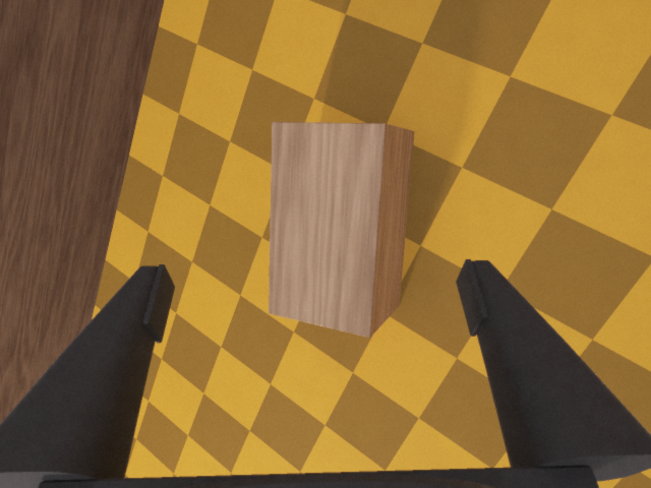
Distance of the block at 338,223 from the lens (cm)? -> Approximately 18.2 centimetres.
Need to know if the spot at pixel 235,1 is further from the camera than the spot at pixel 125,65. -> no
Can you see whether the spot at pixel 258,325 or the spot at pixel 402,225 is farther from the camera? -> The spot at pixel 258,325 is the farther one.
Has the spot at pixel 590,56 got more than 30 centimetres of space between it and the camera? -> no
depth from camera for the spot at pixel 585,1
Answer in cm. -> 16.9 centimetres.
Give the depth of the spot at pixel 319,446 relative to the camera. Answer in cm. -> About 26.5 centimetres.
